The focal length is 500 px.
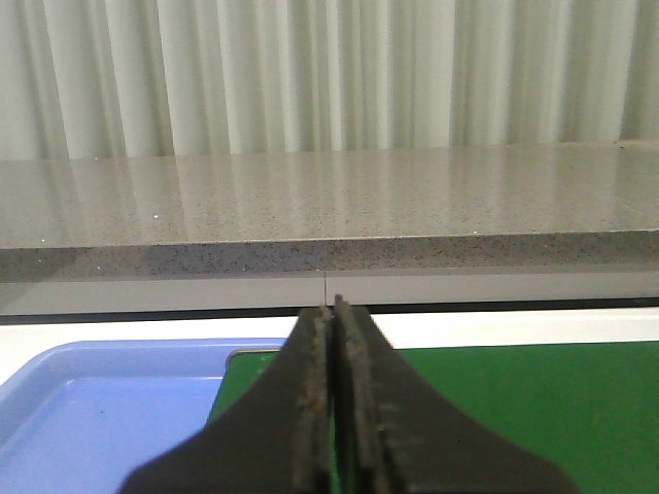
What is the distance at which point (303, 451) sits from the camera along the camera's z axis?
65 millimetres

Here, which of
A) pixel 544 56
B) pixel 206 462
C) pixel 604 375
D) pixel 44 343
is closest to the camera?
pixel 206 462

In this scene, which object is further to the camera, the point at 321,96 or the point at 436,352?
the point at 321,96

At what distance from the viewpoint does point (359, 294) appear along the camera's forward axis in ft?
1.931

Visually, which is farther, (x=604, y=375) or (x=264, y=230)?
(x=264, y=230)

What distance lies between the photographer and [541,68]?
3.364ft

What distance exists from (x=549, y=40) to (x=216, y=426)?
110.7cm

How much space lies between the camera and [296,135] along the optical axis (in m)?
1.084

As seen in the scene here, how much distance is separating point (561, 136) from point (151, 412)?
95.8 centimetres

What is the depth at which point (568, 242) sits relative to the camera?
1.845 ft

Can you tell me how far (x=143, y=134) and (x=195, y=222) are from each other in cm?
56.1

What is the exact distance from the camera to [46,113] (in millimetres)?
1113

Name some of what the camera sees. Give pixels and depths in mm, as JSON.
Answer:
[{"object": "blue tray", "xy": [103, 412], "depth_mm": 435}]

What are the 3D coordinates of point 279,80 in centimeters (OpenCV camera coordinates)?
(-10.6, -29.9, 105.4)

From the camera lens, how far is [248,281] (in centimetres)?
58.5

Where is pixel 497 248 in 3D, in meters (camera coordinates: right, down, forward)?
(0.186, 0.027, 0.564)

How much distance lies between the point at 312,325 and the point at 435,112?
99.9cm

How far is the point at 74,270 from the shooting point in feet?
1.910
